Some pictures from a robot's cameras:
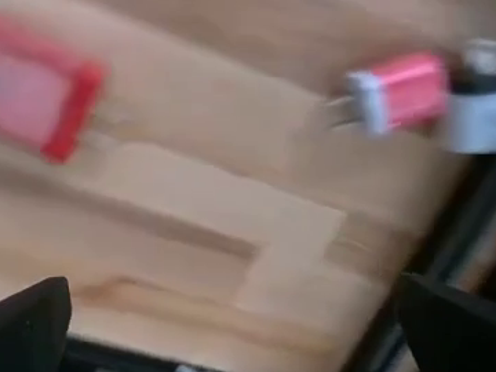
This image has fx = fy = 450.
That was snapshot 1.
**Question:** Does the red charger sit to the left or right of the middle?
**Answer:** left

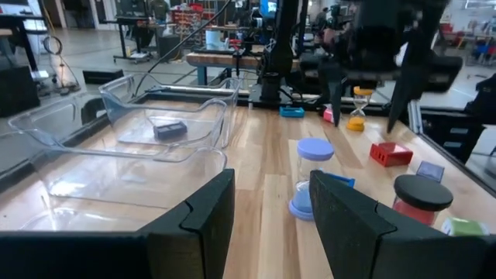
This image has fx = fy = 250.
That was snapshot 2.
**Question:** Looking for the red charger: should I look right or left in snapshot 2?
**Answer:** right

